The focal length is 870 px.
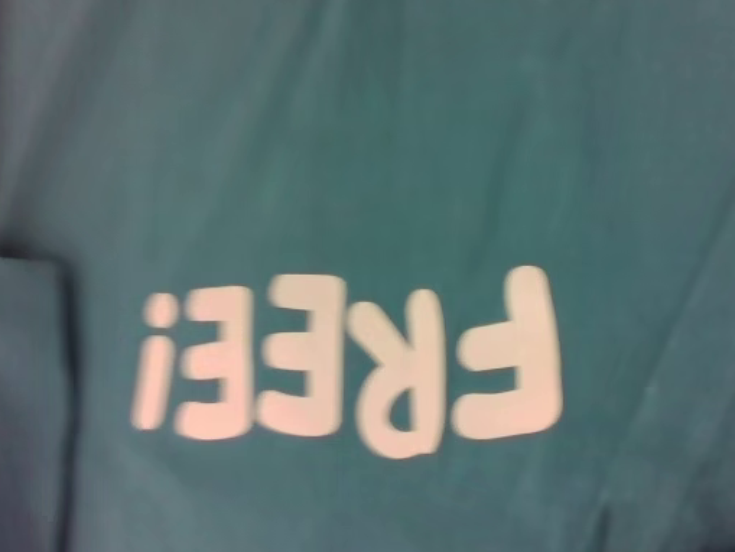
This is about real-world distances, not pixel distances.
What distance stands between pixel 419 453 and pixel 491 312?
0.049 meters

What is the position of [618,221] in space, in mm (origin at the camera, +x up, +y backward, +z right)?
(15, -240, 70)

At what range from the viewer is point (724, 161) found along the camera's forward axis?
225mm

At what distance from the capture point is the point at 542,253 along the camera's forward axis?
0.253m

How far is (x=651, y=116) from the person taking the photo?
0.784ft

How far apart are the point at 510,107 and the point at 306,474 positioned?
0.137 metres

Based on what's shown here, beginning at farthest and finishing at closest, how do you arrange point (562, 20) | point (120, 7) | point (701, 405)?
point (120, 7) > point (562, 20) > point (701, 405)

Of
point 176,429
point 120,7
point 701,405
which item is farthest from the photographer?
point 120,7

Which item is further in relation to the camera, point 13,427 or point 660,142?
point 13,427

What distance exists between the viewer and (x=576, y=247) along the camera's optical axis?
0.808ft

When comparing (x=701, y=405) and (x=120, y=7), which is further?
(x=120, y=7)

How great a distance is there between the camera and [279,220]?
0.318 meters

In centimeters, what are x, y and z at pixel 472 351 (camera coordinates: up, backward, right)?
(-2.3, -26.2, 3.2)

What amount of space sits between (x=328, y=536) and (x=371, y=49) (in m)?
0.164

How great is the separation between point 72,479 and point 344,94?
19.3cm

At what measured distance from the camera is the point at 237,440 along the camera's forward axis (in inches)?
12.37

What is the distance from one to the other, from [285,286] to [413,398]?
0.223ft

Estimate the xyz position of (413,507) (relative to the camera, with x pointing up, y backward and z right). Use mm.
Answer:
(-70, -266, 14)

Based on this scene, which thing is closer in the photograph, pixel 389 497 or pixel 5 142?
pixel 389 497

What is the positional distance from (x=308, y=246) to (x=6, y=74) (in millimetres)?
222

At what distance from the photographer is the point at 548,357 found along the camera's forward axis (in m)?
0.247

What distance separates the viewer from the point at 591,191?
0.809 ft

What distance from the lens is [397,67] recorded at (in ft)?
0.971
